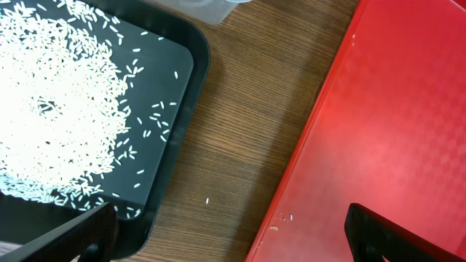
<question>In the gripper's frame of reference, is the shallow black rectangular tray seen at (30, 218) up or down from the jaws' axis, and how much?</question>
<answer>Down by 2.8 inches</answer>
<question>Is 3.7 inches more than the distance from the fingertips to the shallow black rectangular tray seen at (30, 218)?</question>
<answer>Nope</answer>
